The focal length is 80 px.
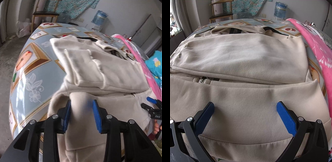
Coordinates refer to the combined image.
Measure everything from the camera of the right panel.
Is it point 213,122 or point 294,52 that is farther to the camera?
point 294,52

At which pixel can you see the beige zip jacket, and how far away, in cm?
(243, 59), 13.5 cm

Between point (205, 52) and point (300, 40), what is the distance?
0.291 metres

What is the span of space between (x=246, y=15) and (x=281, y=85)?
174.8 cm

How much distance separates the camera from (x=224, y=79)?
13.3 centimetres

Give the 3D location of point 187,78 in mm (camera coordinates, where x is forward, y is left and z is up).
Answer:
(125, 136, 7)

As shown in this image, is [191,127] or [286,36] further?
[286,36]

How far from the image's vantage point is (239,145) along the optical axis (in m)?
0.074

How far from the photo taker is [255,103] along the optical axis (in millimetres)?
110

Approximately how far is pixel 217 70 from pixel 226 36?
14.2cm

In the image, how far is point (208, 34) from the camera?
24.6 cm

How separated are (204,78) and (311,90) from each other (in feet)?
0.705

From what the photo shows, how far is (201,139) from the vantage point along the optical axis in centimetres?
6.8

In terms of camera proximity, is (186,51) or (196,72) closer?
(196,72)

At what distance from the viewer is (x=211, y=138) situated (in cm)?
7.3

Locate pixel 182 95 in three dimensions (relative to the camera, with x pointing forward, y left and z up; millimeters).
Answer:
(102, 130, -27)

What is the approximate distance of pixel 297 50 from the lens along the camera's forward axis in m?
0.177

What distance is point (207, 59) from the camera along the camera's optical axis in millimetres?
148

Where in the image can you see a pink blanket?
(320, 59)
